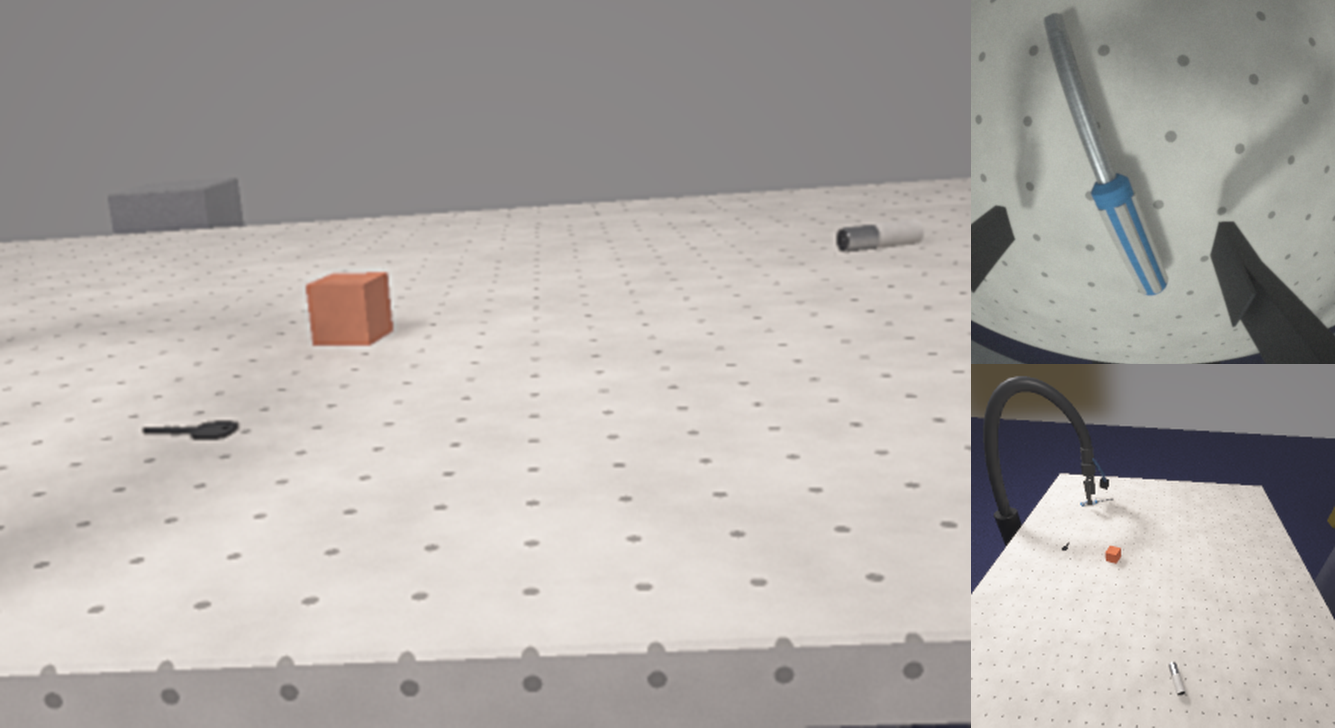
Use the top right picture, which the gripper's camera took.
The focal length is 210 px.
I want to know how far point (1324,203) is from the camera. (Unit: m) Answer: 0.114m
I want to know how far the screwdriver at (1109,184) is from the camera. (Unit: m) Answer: 0.085m
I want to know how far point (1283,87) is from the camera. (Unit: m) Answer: 0.086m
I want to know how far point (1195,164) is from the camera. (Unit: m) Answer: 0.100m
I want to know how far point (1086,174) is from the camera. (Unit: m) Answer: 0.100m
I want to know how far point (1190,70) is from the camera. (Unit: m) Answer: 0.083m
